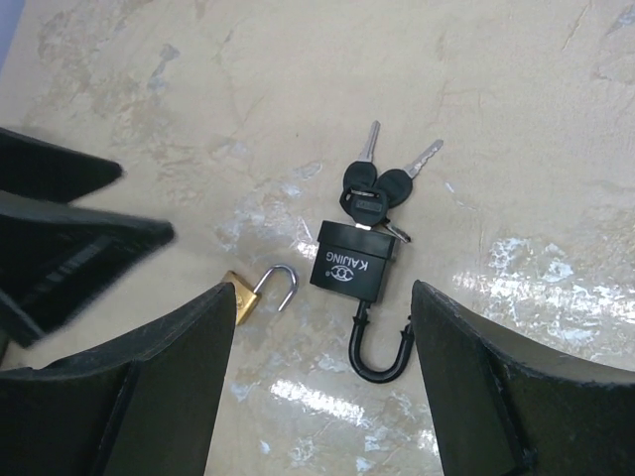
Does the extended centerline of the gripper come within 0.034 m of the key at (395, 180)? No.
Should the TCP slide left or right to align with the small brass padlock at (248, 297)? left
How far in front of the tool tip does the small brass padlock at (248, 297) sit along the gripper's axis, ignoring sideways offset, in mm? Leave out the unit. 87
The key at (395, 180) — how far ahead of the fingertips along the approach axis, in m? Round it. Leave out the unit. 0.14
